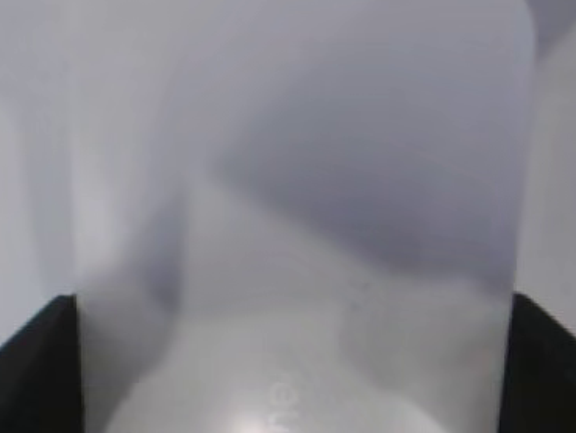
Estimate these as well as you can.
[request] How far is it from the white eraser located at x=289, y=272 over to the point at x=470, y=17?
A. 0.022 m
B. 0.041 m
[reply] B.
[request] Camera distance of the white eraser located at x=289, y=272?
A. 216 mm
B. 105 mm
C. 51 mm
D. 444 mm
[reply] B.
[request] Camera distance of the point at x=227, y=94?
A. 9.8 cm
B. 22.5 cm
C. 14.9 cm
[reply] A.
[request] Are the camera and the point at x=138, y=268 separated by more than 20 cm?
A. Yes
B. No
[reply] B.
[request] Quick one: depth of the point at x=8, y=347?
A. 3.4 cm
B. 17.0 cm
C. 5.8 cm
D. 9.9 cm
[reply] D.
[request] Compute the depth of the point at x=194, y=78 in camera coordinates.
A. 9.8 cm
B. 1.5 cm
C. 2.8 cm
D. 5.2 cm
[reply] A.
